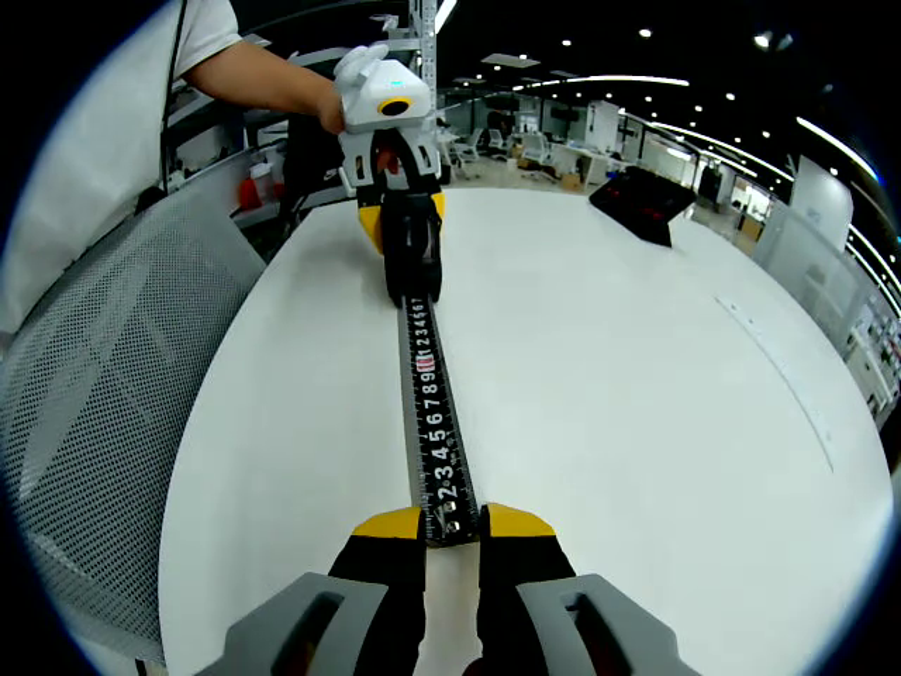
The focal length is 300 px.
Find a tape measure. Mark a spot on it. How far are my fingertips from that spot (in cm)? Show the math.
Where the fingertips would meet: at (464, 493), depth ≈ 12.5 cm
Tape measure: at (437, 454), depth ≈ 13.4 cm
Forward = object depth - fingertip depth = 13.4 - 12.5 = 0.9 cm
Right of the fingertips ≈ -1.3 cm
Down from the fingertips ≈ -1.7 cm
Distance = sqrt(forward^2 + right^2 + down^2) = sqrt(0.9^2 + (-1.3)^2 + (-1.7)^2) = 2.3 cm
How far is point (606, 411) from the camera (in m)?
0.165
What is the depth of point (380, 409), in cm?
16.7
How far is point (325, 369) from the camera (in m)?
0.187
